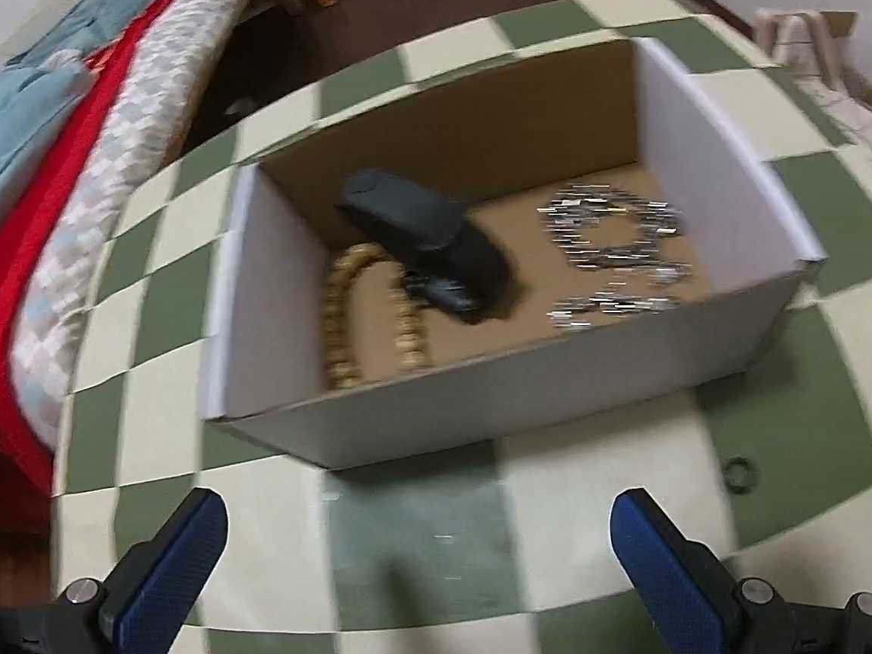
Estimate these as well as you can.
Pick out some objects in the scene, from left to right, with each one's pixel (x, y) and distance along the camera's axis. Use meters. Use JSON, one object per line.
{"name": "wooden bead bracelet", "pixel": [343, 371], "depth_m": 0.198}
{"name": "white cardboard box", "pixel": [555, 118], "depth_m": 0.175}
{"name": "silver chain", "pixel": [577, 207], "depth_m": 0.195}
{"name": "small black ring", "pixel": [741, 476], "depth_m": 0.131}

